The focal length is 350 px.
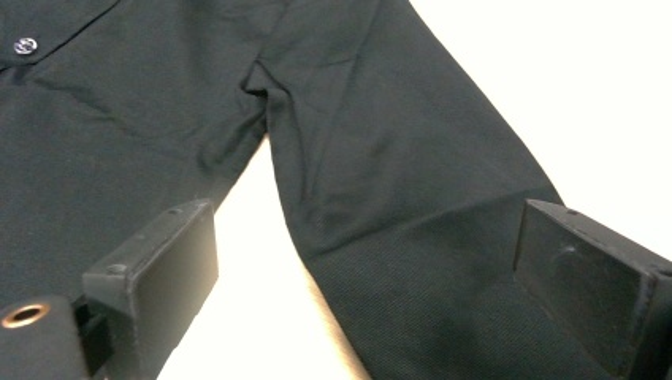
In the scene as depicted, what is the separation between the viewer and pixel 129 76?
0.193 metres

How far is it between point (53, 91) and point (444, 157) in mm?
211

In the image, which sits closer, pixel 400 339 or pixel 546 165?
pixel 400 339

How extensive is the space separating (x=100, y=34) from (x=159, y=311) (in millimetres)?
220

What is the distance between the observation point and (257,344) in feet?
0.414

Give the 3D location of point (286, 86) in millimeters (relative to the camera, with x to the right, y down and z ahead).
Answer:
(-26, -54, 179)

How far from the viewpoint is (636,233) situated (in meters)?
0.146

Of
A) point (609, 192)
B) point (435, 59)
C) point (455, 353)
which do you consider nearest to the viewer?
point (455, 353)

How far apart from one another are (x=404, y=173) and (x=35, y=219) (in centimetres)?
16.6

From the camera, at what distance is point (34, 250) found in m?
0.143

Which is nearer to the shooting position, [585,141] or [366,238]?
[366,238]

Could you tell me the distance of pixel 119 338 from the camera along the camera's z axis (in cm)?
6.0

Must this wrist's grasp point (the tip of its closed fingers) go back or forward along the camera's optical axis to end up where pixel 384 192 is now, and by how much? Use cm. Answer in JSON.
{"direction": "forward", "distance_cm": 4.3}

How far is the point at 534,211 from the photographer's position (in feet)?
0.278

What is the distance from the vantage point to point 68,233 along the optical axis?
147 mm

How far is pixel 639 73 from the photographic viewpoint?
19.4cm

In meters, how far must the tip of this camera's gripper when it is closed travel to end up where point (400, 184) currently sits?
0.051

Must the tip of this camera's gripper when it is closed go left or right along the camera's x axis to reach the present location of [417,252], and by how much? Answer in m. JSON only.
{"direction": "right", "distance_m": 0.024}

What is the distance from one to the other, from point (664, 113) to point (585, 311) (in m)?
0.176

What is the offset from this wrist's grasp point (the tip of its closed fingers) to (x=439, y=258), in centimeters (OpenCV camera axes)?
(3.3, 2.1, 2.5)

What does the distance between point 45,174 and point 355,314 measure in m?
0.157

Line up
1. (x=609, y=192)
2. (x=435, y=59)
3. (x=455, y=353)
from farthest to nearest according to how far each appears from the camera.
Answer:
(x=435, y=59) → (x=609, y=192) → (x=455, y=353)

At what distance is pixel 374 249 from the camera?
139 millimetres

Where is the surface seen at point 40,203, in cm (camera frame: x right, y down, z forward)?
(-13.2, 0.6, 15.3)

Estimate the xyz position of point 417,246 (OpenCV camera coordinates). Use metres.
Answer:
(0.033, 0.023, 0.139)

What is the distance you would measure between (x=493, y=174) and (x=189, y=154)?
0.479ft

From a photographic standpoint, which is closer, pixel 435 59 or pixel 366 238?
pixel 366 238
